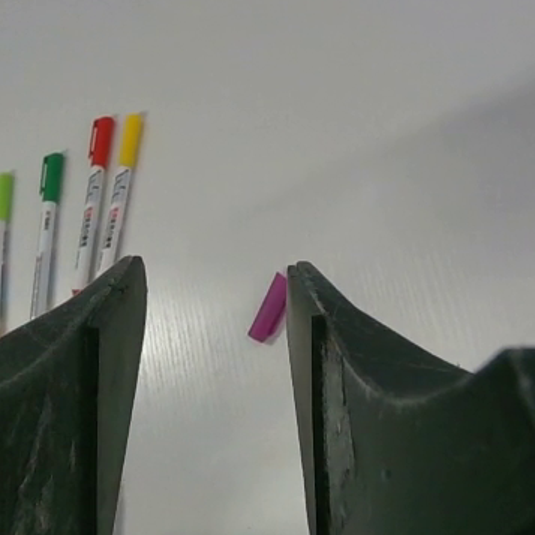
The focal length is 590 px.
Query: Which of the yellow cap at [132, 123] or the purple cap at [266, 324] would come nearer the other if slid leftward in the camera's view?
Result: the purple cap
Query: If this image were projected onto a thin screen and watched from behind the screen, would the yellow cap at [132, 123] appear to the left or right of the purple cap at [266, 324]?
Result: right
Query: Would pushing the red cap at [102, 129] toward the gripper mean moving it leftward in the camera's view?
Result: no
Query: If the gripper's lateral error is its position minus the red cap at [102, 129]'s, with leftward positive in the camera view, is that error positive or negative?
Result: negative
